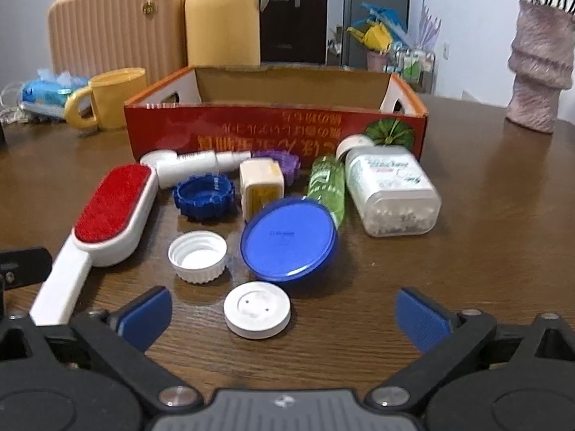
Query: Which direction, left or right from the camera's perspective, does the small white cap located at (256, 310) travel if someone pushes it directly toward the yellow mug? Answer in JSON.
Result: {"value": "left"}
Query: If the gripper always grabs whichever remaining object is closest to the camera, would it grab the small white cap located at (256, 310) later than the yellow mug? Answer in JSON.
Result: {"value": "no"}
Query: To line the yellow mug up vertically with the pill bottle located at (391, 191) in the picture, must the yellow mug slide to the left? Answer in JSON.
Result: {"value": "no"}
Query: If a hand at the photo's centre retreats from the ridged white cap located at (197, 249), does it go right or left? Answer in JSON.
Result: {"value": "right"}
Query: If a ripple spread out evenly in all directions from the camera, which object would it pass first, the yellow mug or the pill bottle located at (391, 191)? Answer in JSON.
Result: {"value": "the pill bottle"}
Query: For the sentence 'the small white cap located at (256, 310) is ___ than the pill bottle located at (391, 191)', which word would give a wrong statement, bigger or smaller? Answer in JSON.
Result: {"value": "bigger"}
